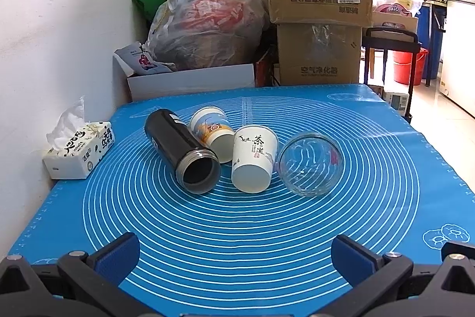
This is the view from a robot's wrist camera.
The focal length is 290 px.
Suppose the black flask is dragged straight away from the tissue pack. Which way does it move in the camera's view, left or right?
Right.
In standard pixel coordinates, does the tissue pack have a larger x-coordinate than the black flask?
No.
